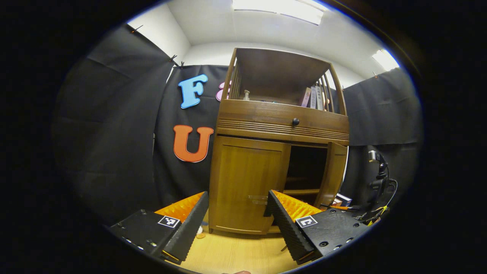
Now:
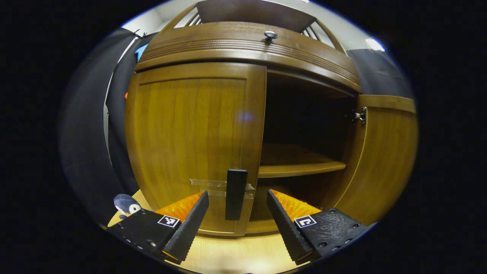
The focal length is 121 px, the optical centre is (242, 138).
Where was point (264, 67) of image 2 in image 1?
[290, 144]
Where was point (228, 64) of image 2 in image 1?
[273, 142]
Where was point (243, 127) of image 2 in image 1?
[278, 172]
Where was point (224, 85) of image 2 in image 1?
[271, 153]
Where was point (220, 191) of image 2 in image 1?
[262, 201]
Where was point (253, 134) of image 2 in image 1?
[282, 175]
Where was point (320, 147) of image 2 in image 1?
[322, 179]
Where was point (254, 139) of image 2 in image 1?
[282, 177]
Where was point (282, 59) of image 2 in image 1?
[299, 138]
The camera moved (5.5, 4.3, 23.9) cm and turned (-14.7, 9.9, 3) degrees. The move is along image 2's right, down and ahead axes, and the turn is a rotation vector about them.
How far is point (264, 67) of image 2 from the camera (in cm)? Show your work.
Match in image 1: (290, 144)
Lens distortion: too large to triangulate
Estimated depth: about 16.5 cm
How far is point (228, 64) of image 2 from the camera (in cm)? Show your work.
Match in image 1: (273, 142)
Lens distortion: too large to triangulate
Estimated depth: about 15.7 cm
